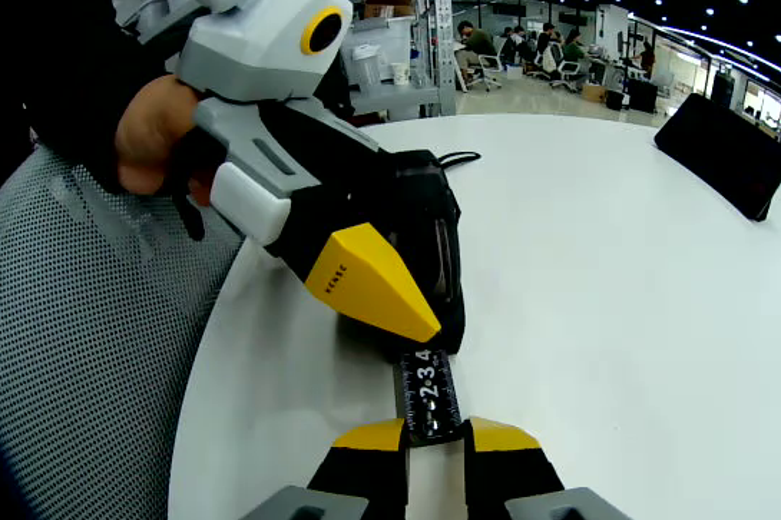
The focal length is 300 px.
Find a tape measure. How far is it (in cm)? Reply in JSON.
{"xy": [426, 383], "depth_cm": 12.1}
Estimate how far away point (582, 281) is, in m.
0.181
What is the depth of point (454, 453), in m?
0.117
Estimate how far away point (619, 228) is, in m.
0.219
